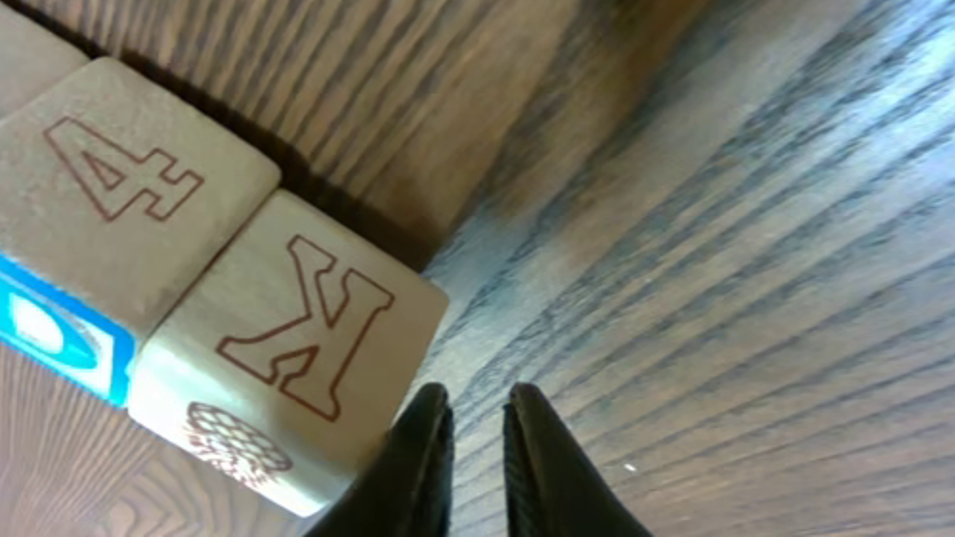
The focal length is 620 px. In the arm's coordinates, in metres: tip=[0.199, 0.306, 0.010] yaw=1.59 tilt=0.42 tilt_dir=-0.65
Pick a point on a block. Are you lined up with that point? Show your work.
Block: at (281, 356)
Where the gripper would land: (501, 321)
Error right in the picture ≈ -0.024 m
Error up in the picture ≈ 0.019 m, after correcting for the viewing angle (in raw pixels, the point is below the landing spot)
Picture right, in the arm's axes = (cos(yaw), sin(yaw)) = (cos(1.59), sin(1.59)) = (-0.019, 1.000)
Picture up, in the arm's axes = (-sin(yaw), cos(yaw)) = (-1.000, -0.019)
Move = error right * picture right + error up * picture up = -0.024 * (-0.019, 1.000) + 0.019 * (-1.000, -0.019) = (-0.019, -0.024) m
New position = tip + move = (0.199, 0.306) + (-0.019, -0.024) = (0.180, 0.282) m
Length of the move = sqrt((-0.019)^2 + (-0.024)^2) = 0.031 m
Lined up (within 0.02 m)? 0.031 >= 0.02, so no
